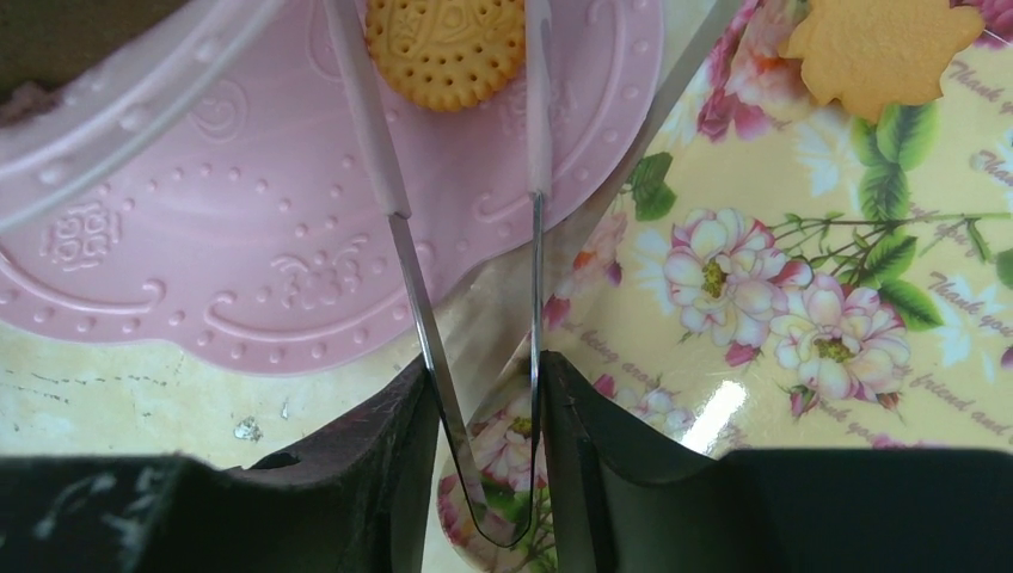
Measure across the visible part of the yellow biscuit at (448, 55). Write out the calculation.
Physical size ≈ 4.3 cm
Edge pixels: (372, 55), (523, 55)
Size in pixels = 523 - 372 = 151 px
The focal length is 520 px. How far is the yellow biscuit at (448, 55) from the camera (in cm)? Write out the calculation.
Distance = focal length × physical size / size in pixels = 520 × 4.3 / 151 = 14.8 cm
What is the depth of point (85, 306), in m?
0.154
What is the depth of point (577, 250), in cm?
14.5
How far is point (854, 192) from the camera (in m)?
0.144
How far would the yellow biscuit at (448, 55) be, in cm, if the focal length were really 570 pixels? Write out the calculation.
Distance = focal length × physical size / size in pixels = 570 × 4.3 / 151 = 16.2 cm
